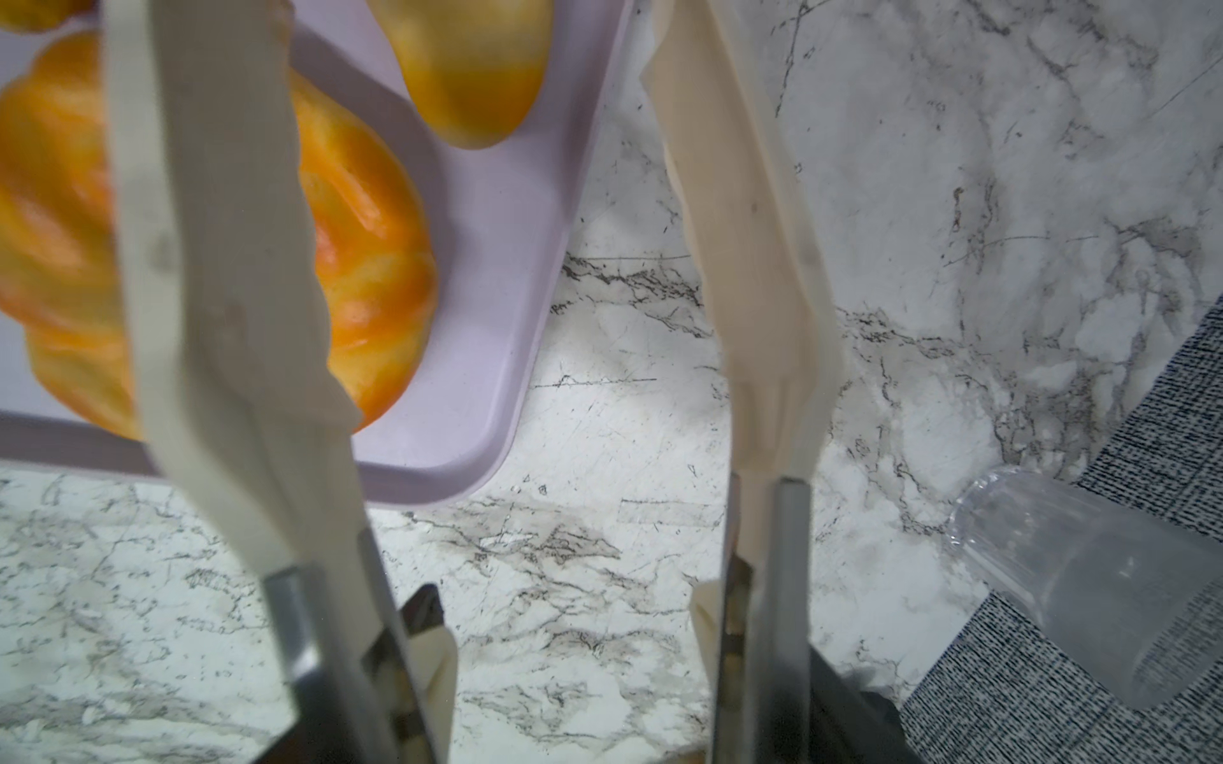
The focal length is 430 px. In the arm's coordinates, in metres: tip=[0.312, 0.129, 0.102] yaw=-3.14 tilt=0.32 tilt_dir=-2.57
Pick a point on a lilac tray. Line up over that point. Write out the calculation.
Lilac tray: pixel (499, 195)
Spot straight below the gripper: (530, 432)
Offset right in the picture ≈ -0.007 m
Offset up in the picture ≈ 0.086 m
Picture right, in the arm's axes = (cos(yaw), sin(yaw)) = (cos(-3.14), sin(-3.14)) = (-1.000, -0.002)
Picture up, in the arm's axes = (-sin(yaw), cos(yaw)) = (0.002, -1.000)
Move = offset right * picture right + offset up * picture up = -0.007 * (-1.000, -0.002) + 0.086 * (0.002, -1.000) = (0.007, -0.086) m
New position = tip + move = (0.312, 0.129) + (0.007, -0.086) = (0.319, 0.043) m
Distance to move = sqrt(0.007^2 + (-0.086)^2) = 0.086 m
Already lined up (within 0.02 m)? 0.086 >= 0.02, so no
